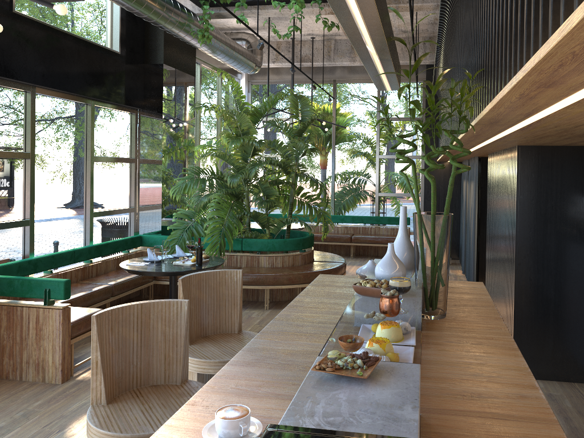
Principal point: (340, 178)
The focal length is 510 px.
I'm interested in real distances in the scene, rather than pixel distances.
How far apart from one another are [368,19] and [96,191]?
571cm

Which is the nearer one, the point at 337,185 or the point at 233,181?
the point at 233,181

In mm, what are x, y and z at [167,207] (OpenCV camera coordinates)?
(-2515, 427, 7368)

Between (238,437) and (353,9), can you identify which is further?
(353,9)

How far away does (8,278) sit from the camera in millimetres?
4250

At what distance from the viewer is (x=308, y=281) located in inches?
258

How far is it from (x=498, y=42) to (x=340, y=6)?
0.75 meters

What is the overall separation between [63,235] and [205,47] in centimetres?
313

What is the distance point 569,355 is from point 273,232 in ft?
14.4

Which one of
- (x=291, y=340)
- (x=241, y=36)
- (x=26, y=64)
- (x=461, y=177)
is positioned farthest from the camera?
(x=461, y=177)

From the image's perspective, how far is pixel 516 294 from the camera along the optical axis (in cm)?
440

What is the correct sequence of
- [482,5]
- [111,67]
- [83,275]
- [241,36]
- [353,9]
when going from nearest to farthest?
[353,9] → [482,5] → [83,275] → [111,67] → [241,36]

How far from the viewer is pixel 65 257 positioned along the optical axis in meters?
5.63

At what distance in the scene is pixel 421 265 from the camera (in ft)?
8.19

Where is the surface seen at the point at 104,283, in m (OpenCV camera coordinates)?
(-2.68, 1.19, 5.76)

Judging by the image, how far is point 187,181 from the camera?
7.23 metres

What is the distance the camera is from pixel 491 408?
1555 mm

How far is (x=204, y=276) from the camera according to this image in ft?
10.6

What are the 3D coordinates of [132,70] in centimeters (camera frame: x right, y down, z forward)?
(-285, -148, 694)

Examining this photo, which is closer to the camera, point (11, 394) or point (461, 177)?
point (11, 394)

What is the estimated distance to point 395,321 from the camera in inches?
76.1

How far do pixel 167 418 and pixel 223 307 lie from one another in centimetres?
116

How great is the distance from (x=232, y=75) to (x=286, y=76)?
1.17 m
